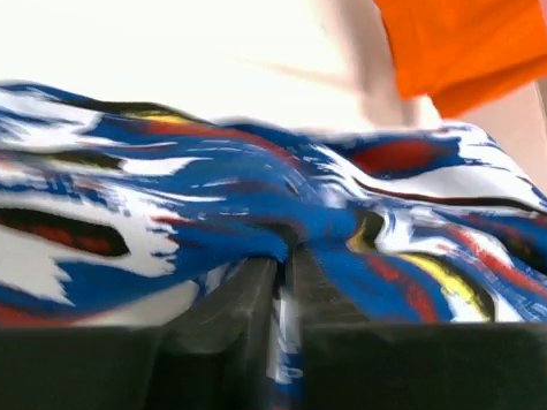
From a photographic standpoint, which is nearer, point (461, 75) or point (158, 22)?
point (158, 22)

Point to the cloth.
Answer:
(218,204)

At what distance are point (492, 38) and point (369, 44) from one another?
0.199m

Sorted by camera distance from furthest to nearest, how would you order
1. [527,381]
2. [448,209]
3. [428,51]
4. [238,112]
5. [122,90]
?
[428,51]
[238,112]
[122,90]
[448,209]
[527,381]

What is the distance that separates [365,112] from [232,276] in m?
0.605

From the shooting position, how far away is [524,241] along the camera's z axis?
0.284 metres

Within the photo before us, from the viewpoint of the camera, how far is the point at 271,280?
10.7 cm

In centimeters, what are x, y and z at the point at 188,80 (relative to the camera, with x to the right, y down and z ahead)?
(-9.5, -14.0, 50.8)

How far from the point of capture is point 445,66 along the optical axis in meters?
0.611

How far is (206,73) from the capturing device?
1.718 ft

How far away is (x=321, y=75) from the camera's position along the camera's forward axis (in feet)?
2.077

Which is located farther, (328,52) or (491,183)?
(328,52)

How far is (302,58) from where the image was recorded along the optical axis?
24.27 inches

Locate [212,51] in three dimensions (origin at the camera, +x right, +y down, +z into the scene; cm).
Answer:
(-7.1, -18.1, 53.4)

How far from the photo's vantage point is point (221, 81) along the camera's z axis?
1.749ft

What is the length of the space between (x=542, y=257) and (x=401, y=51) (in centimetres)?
47.0

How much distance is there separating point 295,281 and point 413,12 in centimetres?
63.7

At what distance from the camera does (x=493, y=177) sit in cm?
27.2
